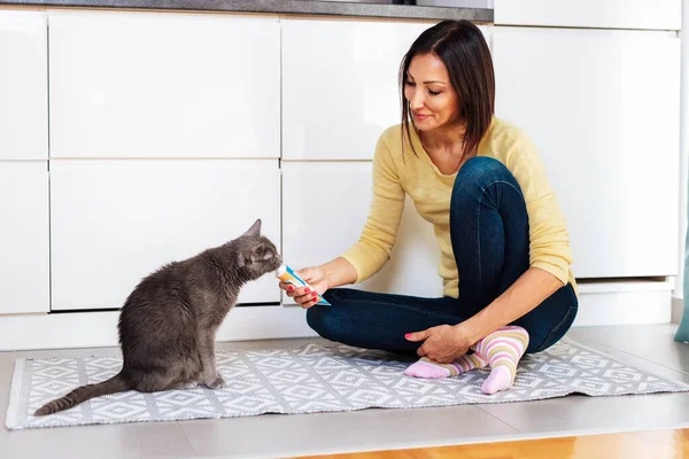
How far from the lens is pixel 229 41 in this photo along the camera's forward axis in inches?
98.5

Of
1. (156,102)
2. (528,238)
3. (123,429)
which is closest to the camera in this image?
(123,429)

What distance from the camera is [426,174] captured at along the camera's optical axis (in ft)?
7.43

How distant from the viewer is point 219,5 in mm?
2467

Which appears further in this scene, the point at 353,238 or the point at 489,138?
the point at 353,238

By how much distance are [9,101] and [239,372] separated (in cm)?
94

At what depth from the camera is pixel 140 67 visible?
8.05ft

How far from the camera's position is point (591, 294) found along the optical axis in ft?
9.29

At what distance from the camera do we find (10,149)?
7.85ft

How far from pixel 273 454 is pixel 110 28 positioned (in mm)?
1374

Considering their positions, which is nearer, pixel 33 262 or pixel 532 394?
pixel 532 394

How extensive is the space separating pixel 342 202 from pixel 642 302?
1.02m

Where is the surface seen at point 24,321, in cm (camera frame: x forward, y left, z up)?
(246, 86, -25)

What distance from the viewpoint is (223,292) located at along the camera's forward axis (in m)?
2.01

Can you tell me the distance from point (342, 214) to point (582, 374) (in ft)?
2.72

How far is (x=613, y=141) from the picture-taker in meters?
2.78

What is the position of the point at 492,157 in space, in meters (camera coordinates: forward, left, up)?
(2.09, -0.34, 0.16)

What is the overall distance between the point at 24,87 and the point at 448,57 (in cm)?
112

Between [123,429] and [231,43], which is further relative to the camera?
[231,43]

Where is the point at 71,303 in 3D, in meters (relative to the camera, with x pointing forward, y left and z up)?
(2.47, 0.73, -0.20)

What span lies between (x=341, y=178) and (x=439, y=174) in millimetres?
439

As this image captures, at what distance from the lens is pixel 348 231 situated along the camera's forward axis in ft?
8.63

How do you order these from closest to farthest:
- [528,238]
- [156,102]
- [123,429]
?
[123,429] → [528,238] → [156,102]
